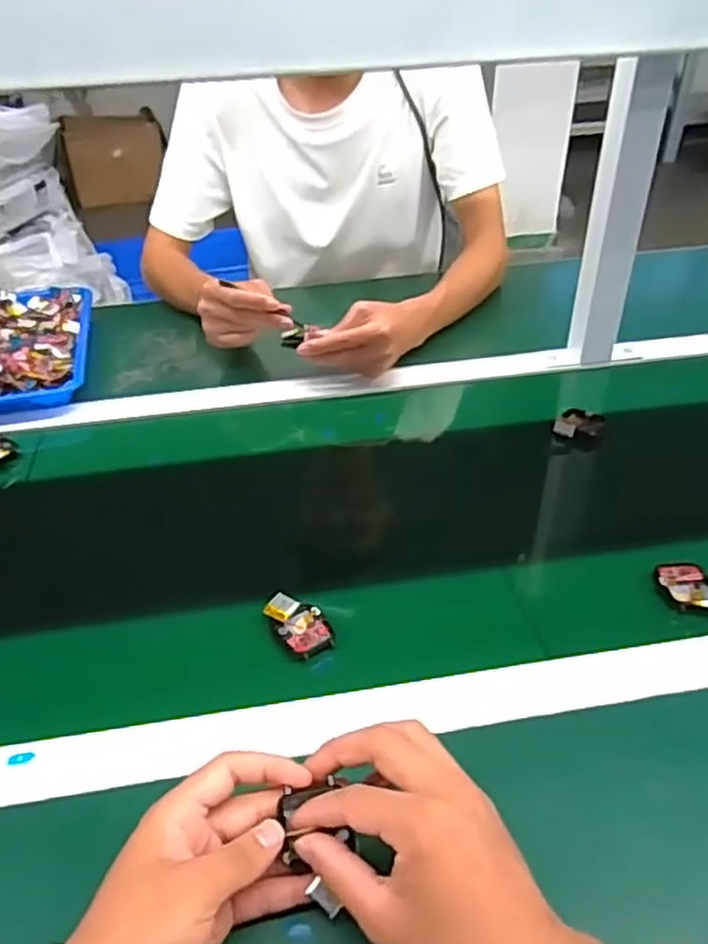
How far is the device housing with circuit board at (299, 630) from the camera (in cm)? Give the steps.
Edge pixels: (278, 591), (313, 656)
Real size ≈ 5.5 cm
Size in the image = √((313 - 278)² + (656 - 591)²) = 74 px
Focal length ≈ 710 px
Depth = focal length · real size / size in the image = 710 · 5.5 / 74 = 52.8 cm
